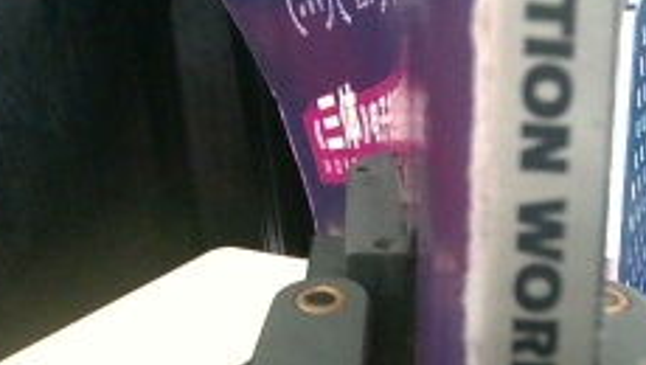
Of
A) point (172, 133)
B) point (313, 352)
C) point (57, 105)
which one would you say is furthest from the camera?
point (172, 133)

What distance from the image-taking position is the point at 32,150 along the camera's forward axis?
1.316 meters

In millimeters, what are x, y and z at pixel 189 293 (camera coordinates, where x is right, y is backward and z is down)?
(-145, -691, 122)

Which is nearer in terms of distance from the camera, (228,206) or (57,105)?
(57,105)

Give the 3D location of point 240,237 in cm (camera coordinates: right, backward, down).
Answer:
(-23.5, -179.5, 15.7)

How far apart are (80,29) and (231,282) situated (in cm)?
91.2

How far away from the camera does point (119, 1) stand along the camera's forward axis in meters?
1.448

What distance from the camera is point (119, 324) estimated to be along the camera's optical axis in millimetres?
648

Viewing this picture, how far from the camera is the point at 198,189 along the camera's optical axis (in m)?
1.679

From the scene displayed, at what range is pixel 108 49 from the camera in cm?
143.6

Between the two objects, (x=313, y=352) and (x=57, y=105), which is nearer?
(x=313, y=352)

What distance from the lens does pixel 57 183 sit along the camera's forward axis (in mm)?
1364

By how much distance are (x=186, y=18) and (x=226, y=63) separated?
0.160 metres

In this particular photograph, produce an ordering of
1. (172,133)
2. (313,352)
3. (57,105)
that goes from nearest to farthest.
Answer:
(313,352) < (57,105) < (172,133)

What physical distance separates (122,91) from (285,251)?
0.629m

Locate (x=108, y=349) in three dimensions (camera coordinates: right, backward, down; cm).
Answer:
(-20.2, -60.0, 15.8)

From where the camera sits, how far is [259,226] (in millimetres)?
1811

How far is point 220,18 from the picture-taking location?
167.4cm

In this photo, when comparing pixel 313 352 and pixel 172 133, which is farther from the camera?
pixel 172 133

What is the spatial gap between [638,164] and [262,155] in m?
1.398

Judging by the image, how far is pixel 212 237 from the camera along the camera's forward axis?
173.3 centimetres

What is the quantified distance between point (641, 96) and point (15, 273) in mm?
1274

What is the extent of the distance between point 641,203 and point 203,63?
4.635ft
